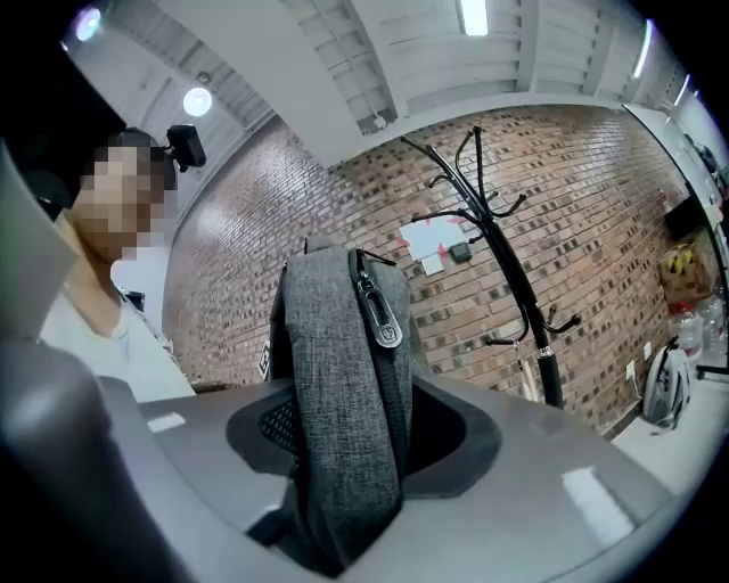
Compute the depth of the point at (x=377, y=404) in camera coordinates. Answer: Estimated at 6.9 cm.
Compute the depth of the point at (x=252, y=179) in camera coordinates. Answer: Estimated at 172.7 cm.
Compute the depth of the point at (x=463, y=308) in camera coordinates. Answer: Estimated at 73.3 cm.
